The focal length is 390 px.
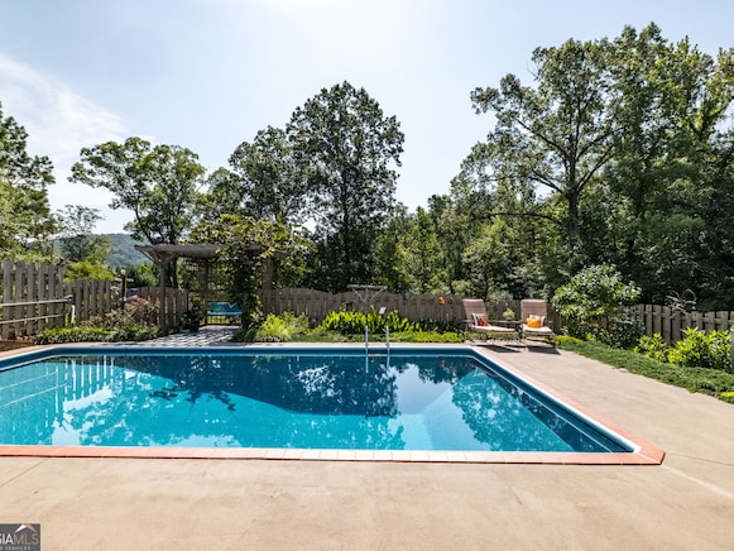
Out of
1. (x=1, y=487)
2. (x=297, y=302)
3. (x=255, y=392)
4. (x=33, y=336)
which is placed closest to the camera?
(x=1, y=487)

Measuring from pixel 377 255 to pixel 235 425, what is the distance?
14.1 m

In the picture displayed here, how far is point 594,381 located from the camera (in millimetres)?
5950

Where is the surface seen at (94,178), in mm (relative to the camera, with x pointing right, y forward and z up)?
(-15472, 21978, 5483)

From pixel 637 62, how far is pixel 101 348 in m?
17.2

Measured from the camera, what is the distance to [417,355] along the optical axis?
8975 millimetres

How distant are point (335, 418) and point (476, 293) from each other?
1233cm

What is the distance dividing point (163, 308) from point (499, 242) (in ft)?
43.2

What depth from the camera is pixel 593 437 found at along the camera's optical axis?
13.5ft

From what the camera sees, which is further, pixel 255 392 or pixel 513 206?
pixel 513 206

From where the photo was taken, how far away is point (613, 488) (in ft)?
9.07

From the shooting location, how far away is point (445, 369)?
7.95 metres

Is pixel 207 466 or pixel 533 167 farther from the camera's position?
pixel 533 167

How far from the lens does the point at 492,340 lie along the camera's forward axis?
1016cm

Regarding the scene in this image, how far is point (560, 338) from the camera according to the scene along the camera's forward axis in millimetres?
9626

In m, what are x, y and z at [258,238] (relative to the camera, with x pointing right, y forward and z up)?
(-3.10, 11.10, 1.06)

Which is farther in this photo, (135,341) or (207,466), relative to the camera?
(135,341)

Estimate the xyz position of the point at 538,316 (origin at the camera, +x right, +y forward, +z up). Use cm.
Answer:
(454, 1040, -108)

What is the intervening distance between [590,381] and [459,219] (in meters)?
11.7

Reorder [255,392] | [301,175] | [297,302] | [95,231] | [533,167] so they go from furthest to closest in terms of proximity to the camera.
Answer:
1. [95,231]
2. [301,175]
3. [533,167]
4. [297,302]
5. [255,392]

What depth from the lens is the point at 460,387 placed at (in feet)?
22.1

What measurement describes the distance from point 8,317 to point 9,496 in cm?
851

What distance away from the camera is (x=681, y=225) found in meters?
10.4
